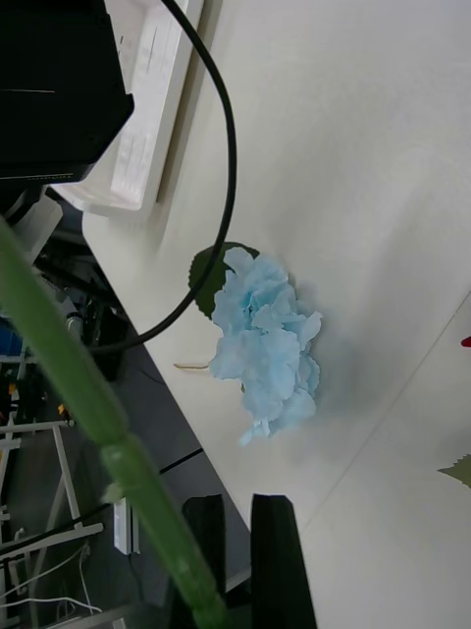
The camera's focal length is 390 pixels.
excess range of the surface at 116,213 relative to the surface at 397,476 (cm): 29.8
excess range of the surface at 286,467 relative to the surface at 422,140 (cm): 8.7
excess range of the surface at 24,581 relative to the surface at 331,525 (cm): 332.3
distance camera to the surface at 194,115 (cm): 54.3
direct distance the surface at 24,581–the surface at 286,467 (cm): 453.2
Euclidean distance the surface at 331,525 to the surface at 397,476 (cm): 8.1
